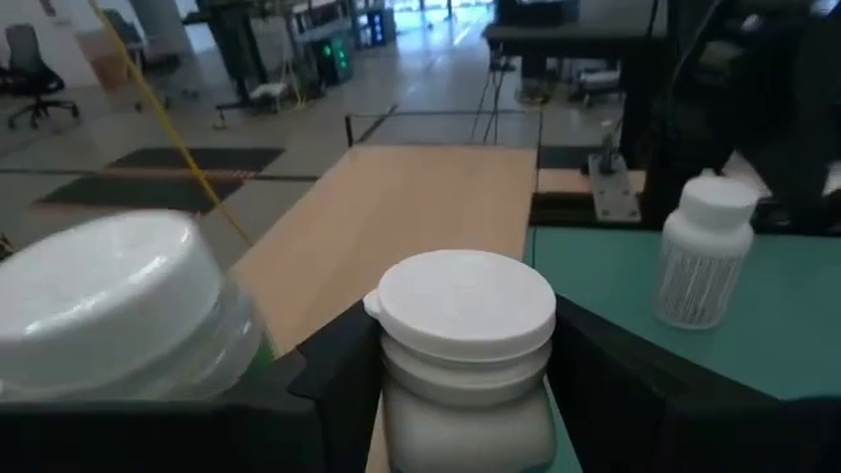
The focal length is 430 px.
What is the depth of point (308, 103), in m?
3.979
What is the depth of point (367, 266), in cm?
27.7
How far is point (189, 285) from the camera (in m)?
0.111
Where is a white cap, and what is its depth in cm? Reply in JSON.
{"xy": [112, 287], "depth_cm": 9.4}
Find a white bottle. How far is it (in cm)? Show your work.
Pixel: (460, 302)
Edge pixels: (384, 361), (547, 361)
Size in pixels = 547 - 384 = 163 px
Actual size ≈ 3.3 cm
Depth = focal length × actual size / size in pixels = 430 × 3.3 / 163 = 8.7 cm
